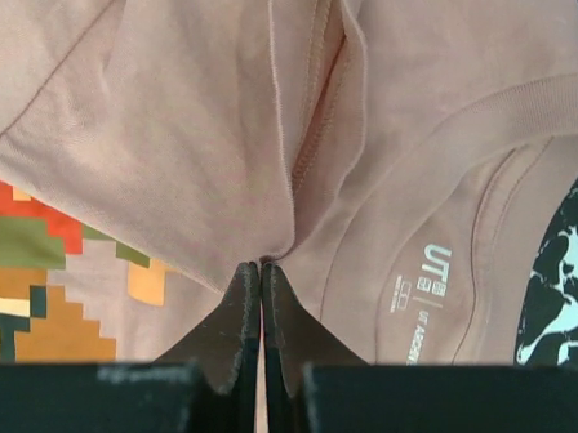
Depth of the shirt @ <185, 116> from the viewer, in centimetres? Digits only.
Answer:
17.9
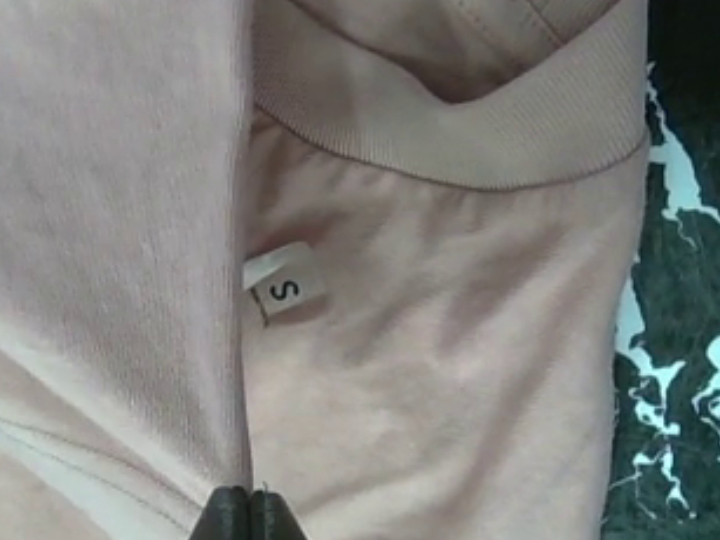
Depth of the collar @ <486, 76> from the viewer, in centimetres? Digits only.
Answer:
18.2
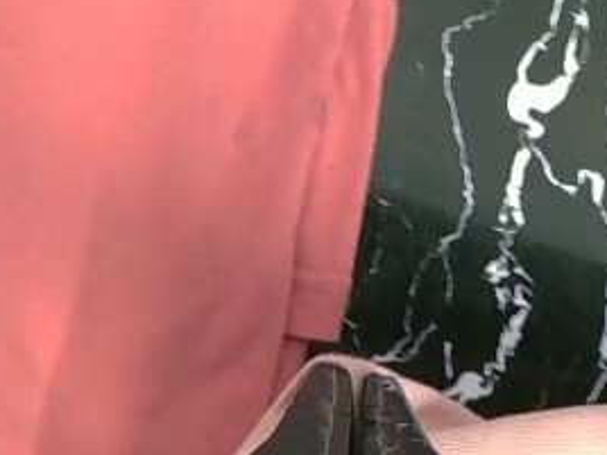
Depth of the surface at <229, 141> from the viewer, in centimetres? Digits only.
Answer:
24.4
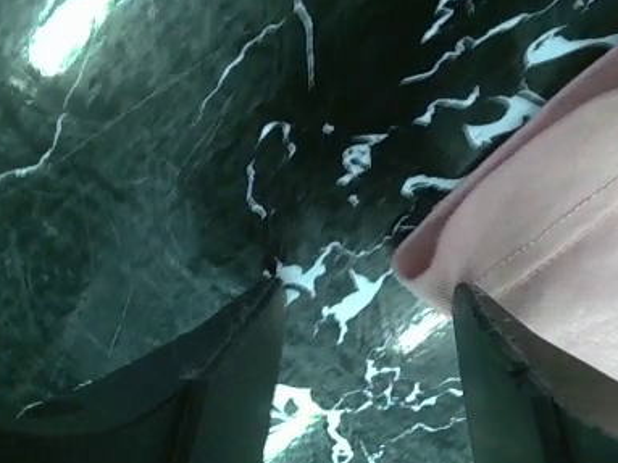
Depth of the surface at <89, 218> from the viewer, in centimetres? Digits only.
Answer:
14.5
